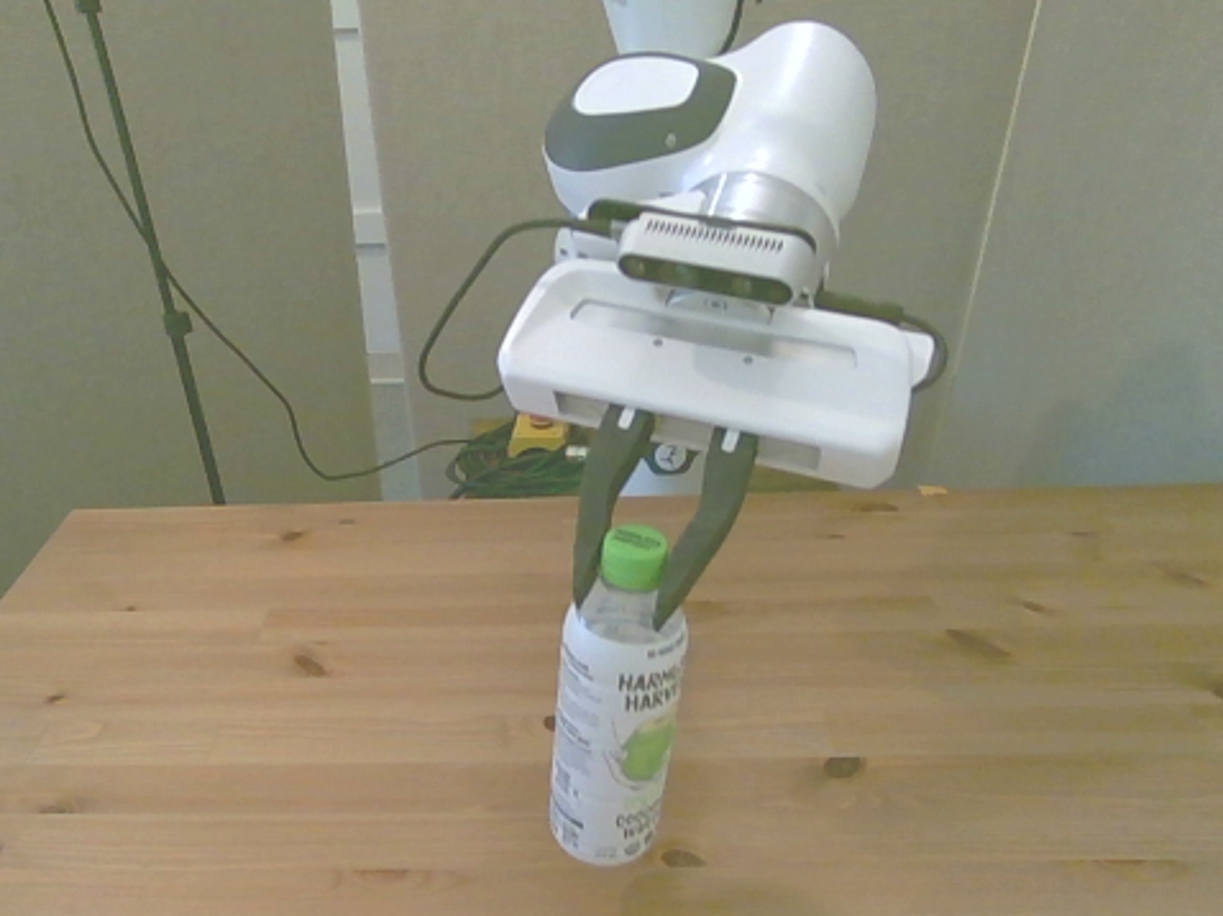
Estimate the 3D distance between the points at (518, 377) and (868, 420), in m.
0.169
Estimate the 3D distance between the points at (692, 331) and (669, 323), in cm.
1.3
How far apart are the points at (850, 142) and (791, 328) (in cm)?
11.4
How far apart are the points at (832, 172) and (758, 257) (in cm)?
7.6
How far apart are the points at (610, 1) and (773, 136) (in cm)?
25.4
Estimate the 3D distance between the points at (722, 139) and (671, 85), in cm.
4.1
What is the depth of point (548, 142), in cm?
56.1
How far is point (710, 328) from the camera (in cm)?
49.6
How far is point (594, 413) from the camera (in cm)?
52.0
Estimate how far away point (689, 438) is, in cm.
50.3
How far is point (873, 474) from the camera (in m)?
0.460
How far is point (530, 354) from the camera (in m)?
0.507
